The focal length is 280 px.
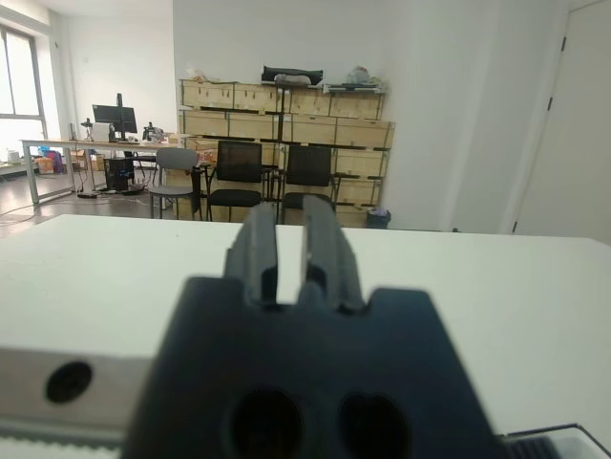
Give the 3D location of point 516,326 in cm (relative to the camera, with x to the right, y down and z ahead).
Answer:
(29.3, 12.3, 36.0)

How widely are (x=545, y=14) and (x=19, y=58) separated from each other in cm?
529.9

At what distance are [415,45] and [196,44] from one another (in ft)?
5.812

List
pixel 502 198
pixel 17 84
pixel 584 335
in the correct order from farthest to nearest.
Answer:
pixel 17 84 → pixel 502 198 → pixel 584 335

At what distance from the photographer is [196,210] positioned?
7.433ft

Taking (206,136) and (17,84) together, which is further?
(17,84)

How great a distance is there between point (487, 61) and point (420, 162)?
2.455 ft

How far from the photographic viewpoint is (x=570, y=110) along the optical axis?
61.46 inches

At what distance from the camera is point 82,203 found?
2.819 meters

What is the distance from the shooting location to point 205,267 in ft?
1.509

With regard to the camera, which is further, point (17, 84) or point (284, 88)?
point (17, 84)

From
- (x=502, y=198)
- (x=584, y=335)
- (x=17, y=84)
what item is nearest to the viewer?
(x=584, y=335)

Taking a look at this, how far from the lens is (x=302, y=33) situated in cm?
238.6

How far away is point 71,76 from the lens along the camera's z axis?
138.29 inches

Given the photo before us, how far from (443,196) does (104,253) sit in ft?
7.465

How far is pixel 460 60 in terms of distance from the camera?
1.950 metres

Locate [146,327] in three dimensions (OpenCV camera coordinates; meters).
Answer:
(-0.158, 0.107, 0.312)

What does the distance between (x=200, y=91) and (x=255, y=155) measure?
2.364 ft

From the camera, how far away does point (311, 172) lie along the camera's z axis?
7.739 feet

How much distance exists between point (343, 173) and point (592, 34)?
1672 millimetres

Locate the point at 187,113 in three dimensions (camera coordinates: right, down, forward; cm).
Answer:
(-86.0, -99.9, 239.5)

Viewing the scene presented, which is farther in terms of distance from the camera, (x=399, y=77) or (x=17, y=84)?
(x=17, y=84)

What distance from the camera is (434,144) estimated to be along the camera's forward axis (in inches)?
83.93
